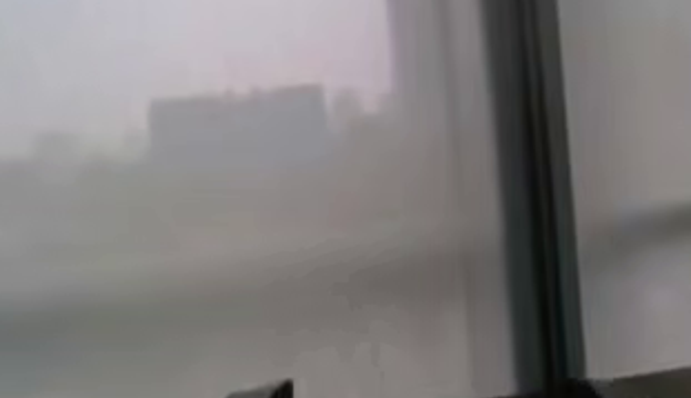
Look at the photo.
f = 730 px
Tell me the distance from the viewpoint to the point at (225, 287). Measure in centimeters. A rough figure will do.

Approx. 91 cm

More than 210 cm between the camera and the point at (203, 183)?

No

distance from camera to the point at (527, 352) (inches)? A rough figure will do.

Approx. 37 in

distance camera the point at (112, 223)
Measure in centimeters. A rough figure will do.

Approx. 89 cm

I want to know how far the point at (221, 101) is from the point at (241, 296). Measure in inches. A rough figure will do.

Approx. 9 in

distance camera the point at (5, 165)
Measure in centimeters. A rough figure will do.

Approx. 87 cm

